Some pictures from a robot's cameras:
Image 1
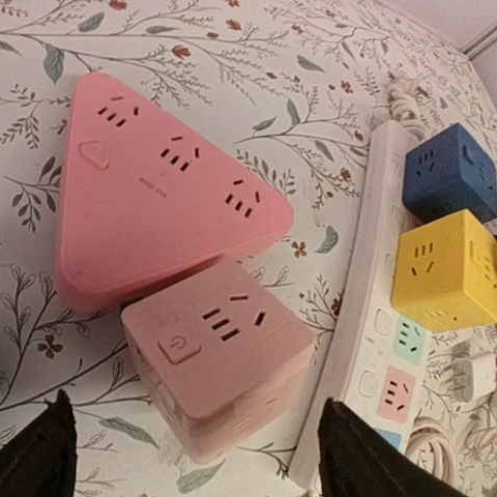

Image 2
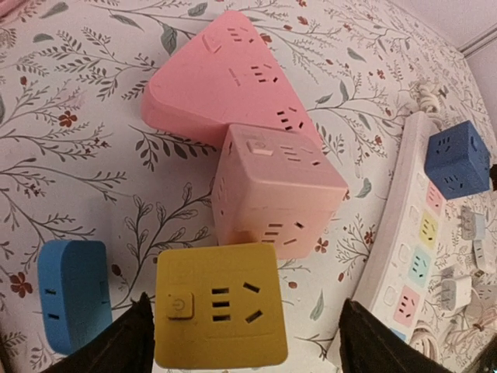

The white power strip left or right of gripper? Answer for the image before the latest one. Right.
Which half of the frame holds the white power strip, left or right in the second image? Right.
